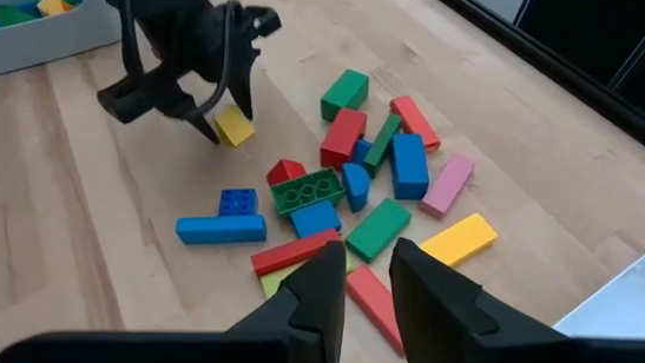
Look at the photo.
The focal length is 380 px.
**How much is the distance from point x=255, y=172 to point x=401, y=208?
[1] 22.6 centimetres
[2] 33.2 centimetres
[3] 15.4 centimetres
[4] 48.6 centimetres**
3

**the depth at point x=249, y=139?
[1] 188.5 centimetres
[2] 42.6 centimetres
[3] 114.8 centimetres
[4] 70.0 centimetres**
2

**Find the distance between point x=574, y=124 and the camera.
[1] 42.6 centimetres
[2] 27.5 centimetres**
1

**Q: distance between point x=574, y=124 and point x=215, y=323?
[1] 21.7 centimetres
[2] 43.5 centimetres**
2

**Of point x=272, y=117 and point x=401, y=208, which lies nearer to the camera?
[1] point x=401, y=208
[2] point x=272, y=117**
1

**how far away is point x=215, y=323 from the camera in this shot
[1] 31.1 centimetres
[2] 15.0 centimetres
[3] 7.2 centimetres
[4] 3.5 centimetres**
1

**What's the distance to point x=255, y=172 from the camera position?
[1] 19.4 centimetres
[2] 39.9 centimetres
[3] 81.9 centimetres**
2

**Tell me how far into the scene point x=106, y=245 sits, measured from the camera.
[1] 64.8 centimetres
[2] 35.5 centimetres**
2

